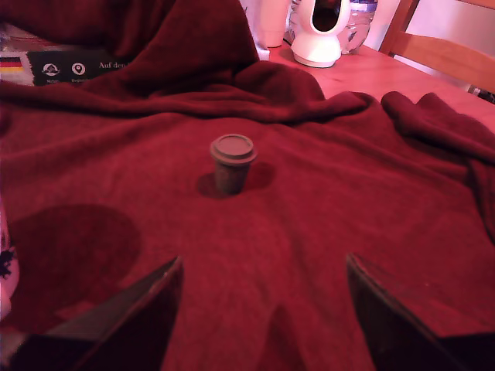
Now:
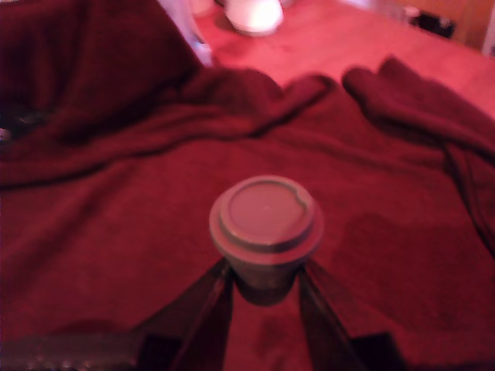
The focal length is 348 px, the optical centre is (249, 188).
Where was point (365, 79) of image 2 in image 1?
[402, 102]
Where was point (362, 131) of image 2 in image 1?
[391, 140]
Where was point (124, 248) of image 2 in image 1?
[150, 168]
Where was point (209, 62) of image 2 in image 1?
[266, 59]
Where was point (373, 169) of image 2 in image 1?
[394, 168]
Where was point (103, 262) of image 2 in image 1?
[129, 173]
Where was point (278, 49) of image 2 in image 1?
[329, 79]
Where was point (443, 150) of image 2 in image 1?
[467, 166]
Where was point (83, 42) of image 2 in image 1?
[168, 11]
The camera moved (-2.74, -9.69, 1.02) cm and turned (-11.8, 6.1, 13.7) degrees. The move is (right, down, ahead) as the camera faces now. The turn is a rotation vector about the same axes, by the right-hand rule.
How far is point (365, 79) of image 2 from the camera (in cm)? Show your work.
Same point in image 1: (402, 102)
Lens distortion: small
With the camera's turn undone = (402, 102) rotated by (11.8, -6.1, -13.7) degrees = (337, -6)
Parallax in y = -6 − 79 = -85 px
Pixels from centre = -6 − 188 = -194 px
Depth = (focal length × move down − pixels from centre × move ahead) / parallax = (348 × (-9.69) − (-194) × 1.02) / (-85) = (-3372.12 − (-197.88)) / (-85) = -3174.24 / (-85) = 37.3 cm
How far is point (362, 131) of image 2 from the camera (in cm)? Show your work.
Same point in image 1: (391, 140)
Lens distortion: small
With the camera's turn undone = (391, 140) rotated by (11.8, -6.1, -13.7) degrees = (333, 38)
Parallax in y = 38 − 131 = -93 px
Pixels from centre = 38 − 188 = -150 px
Depth = (focal length × move down − pixels from centre × move ahead) / parallax = (348 × (-9.69) − (-150) × 1.02) / (-93) = (-3372.12 − (-153)) / (-93) = -3219.12 / (-93) = 34.6 cm
